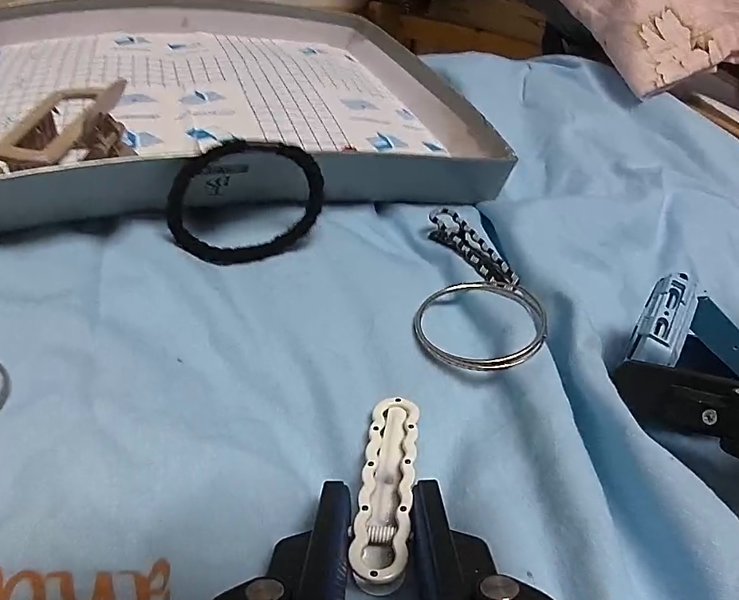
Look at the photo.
[request] Pixel (414, 95) farther than pixel (104, 303) by? A rough figure will do.
[reply] 19cm
[request] Locate the grey tray with one point. Not visible? Then just say absent.
[reply] (148, 193)
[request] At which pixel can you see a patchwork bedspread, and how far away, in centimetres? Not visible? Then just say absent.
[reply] absent
[request] Estimate the true distance between the light-blue bedspread at (228, 376) and pixel (605, 150). A rough figure will do. Not visible? Then just say absent.
[reply] 28cm
[request] How far does the camera sit from pixel (406, 518)? A rough figure will do.
[reply] 10cm
